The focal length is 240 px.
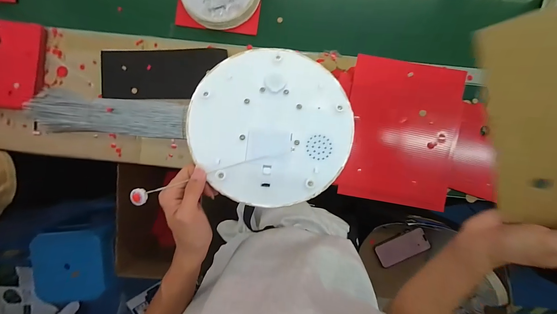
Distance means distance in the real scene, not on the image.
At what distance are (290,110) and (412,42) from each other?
0.569 m

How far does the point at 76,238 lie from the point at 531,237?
139.9 centimetres

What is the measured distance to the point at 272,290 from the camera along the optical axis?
0.277 meters

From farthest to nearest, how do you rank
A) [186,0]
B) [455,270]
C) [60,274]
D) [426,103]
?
1. [60,274]
2. [186,0]
3. [426,103]
4. [455,270]

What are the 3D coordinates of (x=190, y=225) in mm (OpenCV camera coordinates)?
(-97, 76, 266)

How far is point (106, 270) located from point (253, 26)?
1.091 m

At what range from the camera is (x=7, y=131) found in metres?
0.640

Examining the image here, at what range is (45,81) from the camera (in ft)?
2.072

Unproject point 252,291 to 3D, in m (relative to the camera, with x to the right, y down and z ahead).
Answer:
(-0.030, 0.157, 0.280)

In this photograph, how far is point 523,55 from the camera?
468 mm

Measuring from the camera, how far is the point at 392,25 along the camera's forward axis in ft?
2.199

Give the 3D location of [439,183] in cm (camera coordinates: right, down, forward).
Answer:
(32.9, 5.5, 48.8)

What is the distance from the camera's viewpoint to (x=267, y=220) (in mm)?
480

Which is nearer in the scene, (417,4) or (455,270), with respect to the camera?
(455,270)

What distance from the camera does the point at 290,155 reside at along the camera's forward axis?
0.305 metres

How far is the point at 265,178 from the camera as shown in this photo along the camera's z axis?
297 mm

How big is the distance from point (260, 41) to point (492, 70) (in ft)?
1.961

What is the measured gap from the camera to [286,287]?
27.7 cm

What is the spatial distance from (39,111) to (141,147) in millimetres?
269

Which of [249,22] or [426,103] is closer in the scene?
[426,103]

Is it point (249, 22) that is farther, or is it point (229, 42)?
point (229, 42)

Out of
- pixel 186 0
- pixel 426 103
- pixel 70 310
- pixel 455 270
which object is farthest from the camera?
pixel 70 310

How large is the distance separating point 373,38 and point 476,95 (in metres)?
0.308
